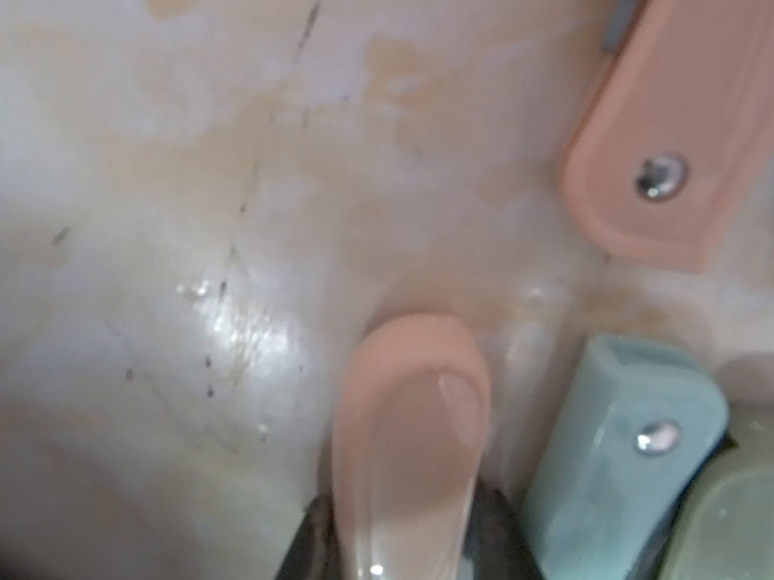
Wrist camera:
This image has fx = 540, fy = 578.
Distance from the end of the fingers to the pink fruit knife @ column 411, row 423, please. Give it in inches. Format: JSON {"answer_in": 1.1}
